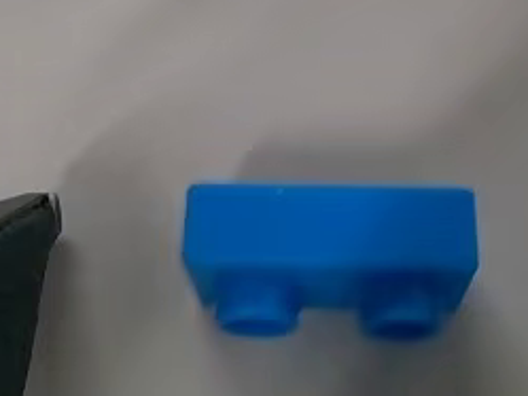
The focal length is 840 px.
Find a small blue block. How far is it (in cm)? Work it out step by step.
Location: (331, 253)
Endpoints: (182, 258), (477, 264)
Span in pixels = sqrt((477 - 182)^2 + (264 - 258)^2) = 295 px
Actual span: about 3.0 cm
Distance from the camera = focal length * actual span / span in pixels = 840 * 3.0 / 295 = 8.5 cm
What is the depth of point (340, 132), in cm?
10.7
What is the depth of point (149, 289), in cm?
9.8
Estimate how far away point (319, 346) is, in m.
0.095
